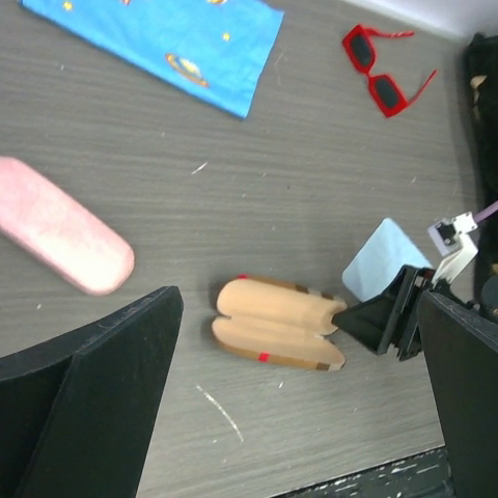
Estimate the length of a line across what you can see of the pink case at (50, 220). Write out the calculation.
Physical size ~ 6.0 cm
Edge pixels: (29, 250), (69, 196)
Apparent size = sqrt((69 - 29)**2 + (250 - 196)**2) = 67 px
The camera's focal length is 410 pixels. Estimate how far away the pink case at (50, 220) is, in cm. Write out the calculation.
Depth = focal length * physical size / apparent size = 410 * 6.0 / 67 = 36.7 cm
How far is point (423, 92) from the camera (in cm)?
71.0
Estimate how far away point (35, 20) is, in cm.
43.2
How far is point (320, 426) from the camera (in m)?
0.481
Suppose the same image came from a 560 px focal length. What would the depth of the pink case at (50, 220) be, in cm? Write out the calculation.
Depth = focal length * physical size / apparent size = 560 * 6.0 / 67 = 50.1 cm
